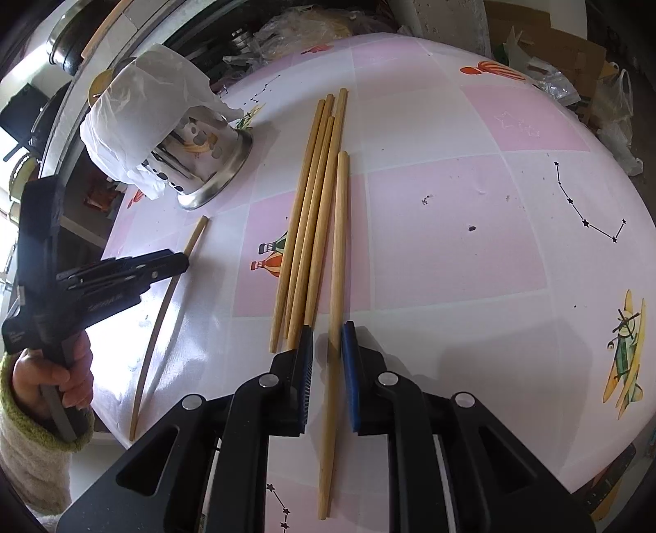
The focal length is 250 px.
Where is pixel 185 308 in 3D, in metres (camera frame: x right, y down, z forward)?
(-0.120, 0.032, 0.192)

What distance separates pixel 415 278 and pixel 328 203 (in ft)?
0.25

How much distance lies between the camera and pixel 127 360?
0.21 metres

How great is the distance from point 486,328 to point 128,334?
0.34 m

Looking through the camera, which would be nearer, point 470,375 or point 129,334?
point 470,375

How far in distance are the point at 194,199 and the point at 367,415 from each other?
0.26 metres

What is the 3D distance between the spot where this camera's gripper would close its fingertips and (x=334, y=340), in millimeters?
4

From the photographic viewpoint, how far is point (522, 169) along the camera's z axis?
0.12m

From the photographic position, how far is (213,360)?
161 mm

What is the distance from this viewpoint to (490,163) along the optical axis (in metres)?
0.13

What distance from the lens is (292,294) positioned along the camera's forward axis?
15.0 centimetres

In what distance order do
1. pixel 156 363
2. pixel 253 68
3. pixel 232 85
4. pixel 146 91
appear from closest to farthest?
pixel 146 91 → pixel 156 363 → pixel 232 85 → pixel 253 68

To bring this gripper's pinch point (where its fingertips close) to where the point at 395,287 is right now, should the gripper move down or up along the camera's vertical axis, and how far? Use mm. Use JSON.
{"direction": "up", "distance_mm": 28}

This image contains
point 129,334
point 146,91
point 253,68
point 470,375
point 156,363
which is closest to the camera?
point 470,375

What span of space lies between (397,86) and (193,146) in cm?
20.6

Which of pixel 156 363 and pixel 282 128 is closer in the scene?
pixel 156 363

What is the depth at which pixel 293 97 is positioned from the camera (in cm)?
25.6

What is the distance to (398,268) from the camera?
0.436ft

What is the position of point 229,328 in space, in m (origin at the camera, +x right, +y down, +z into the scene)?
(-0.067, 0.040, 0.165)

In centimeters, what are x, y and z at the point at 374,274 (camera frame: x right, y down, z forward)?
(2.7, 0.2, 13.7)

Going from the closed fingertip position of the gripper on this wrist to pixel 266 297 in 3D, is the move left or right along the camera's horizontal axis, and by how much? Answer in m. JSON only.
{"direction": "left", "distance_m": 0.039}

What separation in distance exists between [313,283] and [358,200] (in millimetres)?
62

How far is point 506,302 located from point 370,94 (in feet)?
0.72

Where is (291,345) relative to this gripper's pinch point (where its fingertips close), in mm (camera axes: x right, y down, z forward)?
(-20, 6, 8)

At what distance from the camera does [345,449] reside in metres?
0.11

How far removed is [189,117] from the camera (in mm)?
174

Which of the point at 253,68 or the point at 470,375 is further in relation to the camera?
the point at 253,68
